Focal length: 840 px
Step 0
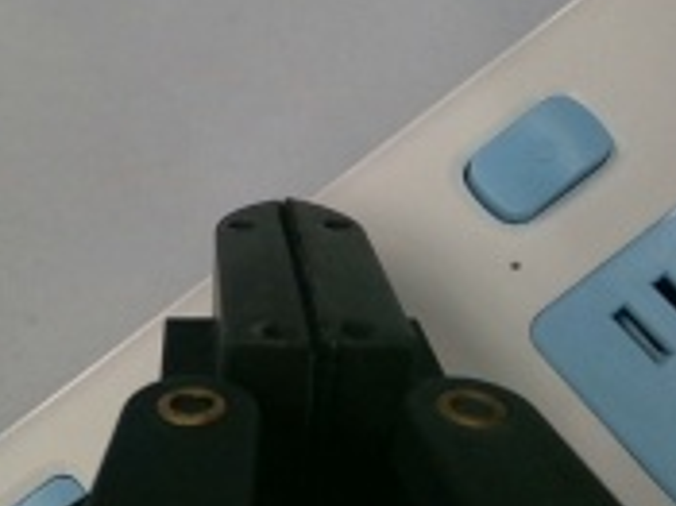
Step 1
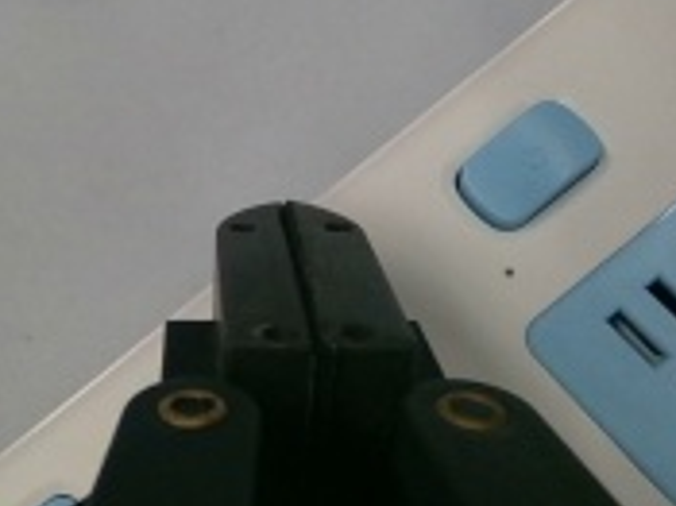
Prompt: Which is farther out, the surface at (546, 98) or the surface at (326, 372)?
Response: The surface at (546, 98).

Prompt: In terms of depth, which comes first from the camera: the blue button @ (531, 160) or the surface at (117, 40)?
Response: The blue button @ (531, 160).

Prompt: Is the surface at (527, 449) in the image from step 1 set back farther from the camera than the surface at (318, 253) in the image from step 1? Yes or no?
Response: No.

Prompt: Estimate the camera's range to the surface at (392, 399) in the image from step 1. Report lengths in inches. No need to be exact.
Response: 3 in.

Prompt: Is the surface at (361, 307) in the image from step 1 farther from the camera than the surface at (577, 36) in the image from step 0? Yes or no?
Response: No.

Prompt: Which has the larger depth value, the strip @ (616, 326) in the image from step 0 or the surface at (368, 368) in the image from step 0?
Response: The strip @ (616, 326) in the image from step 0.

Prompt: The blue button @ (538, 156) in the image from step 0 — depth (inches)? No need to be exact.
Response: 5 in.

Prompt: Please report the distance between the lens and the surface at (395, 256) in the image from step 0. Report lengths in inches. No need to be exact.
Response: 5 in.

